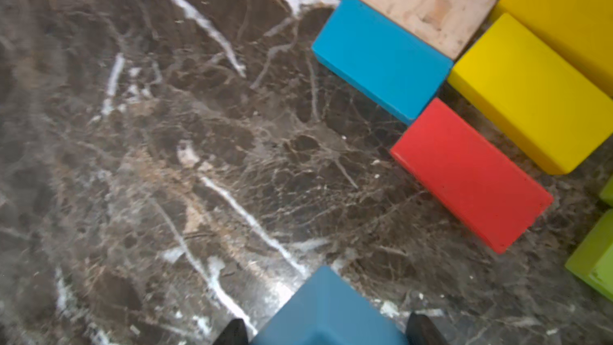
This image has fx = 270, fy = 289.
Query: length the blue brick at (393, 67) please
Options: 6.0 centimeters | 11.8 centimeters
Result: 6.0 centimeters
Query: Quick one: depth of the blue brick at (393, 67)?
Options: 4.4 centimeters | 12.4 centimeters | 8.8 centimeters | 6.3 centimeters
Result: 12.4 centimeters
